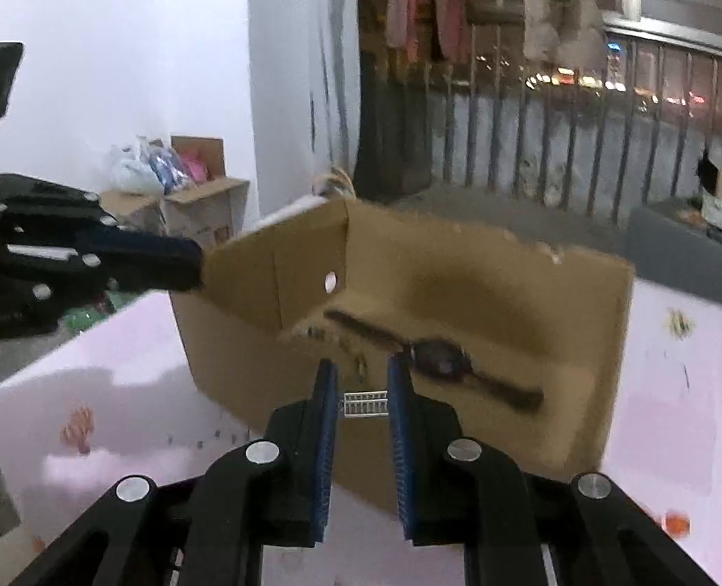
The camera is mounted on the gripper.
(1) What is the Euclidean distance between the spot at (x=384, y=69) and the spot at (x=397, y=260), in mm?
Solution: about 2333 mm
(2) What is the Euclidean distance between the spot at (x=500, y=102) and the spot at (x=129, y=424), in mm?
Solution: about 2364 mm
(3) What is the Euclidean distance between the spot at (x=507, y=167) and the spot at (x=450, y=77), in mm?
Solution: about 621 mm
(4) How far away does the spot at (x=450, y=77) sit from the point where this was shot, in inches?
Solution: about 86.6 in
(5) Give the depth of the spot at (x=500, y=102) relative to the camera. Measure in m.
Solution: about 2.115 m
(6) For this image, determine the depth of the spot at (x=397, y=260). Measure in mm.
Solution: about 431 mm
